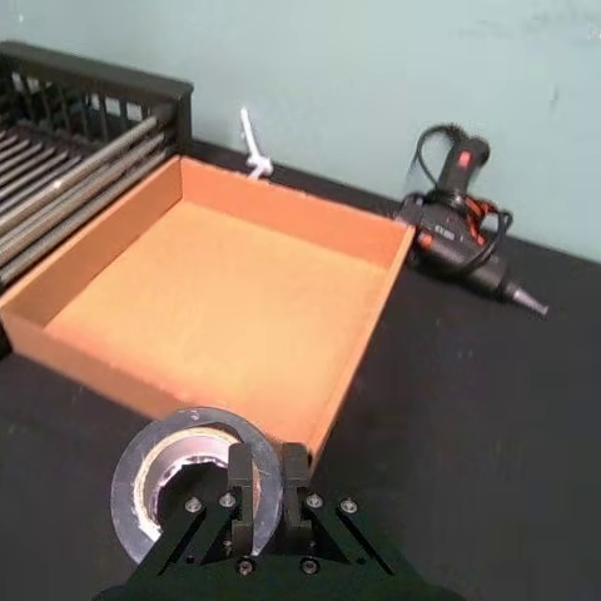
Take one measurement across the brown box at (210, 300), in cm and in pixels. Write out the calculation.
Actual size ~ 20.1 cm
Opposite edges: (53, 252), (365, 347)
Size in the image = sqrt((365 - 53)**2 + (347 - 252)**2) = 326 px
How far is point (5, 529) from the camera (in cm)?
23.1
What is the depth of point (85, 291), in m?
0.344
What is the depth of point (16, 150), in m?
0.461
